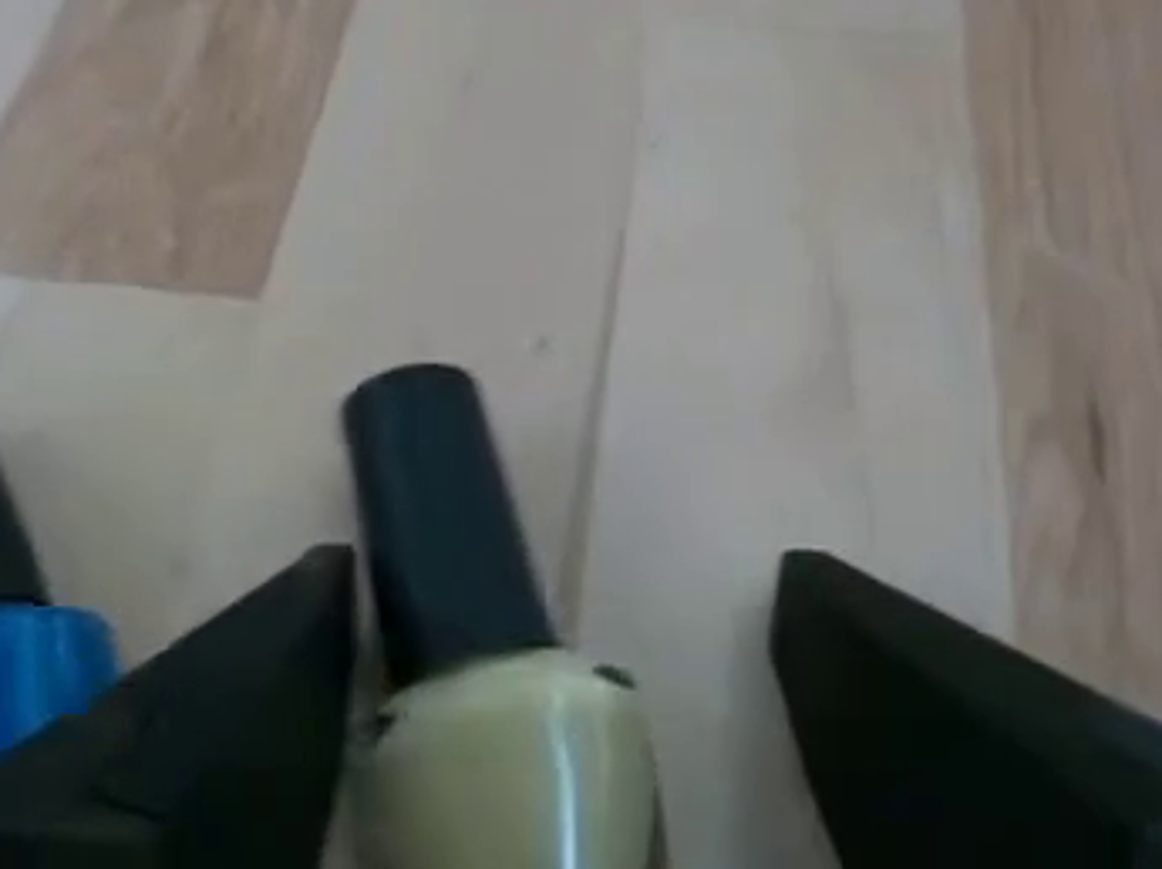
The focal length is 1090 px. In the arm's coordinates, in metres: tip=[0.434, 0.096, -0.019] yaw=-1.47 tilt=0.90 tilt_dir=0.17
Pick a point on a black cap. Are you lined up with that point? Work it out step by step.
Black cap: at (453, 523)
Spot straight below the gripper: (572, 595)
Error right in the image ≈ -0.010 m
Error up in the image ≈ 0.001 m
Image right, in the arm's axes = (cos(yaw), sin(yaw)) = (cos(-1.47), sin(-1.47)) = (0.101, -0.995)
Image up, in the arm's axes = (-sin(yaw), cos(yaw)) = (0.995, 0.101)
Move = error right × image right + error up × image up = -0.010 × (0.101, -0.995) + 0.001 × (0.995, 0.101) = (0.000, 0.010) m
New position = tip + move = (0.434, 0.096) + (0.000, 0.010) = (0.434, 0.106) m
Distance to move = √(0.000² + 0.010²) = 0.010 m
Lined up (within 0.02 m)? 0.010 < 0.02, so yes
